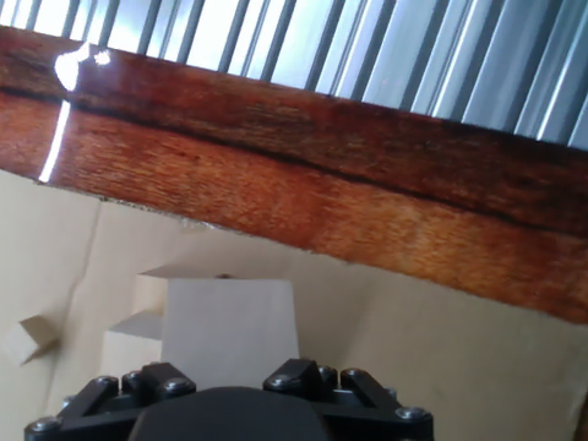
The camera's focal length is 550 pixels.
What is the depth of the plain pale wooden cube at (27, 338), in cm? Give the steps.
Real size ~ 3.6 cm
Edge pixels: (16, 323), (40, 355)
Size in pixels = sqrt((40 - 16)**2 + (355 - 323)**2) = 40 px
Distance = focal length * real size / size in pixels = 550 * 3.6 / 40 = 49.5 cm
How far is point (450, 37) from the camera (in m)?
0.447
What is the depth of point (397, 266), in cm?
45.9
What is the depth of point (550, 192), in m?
0.431
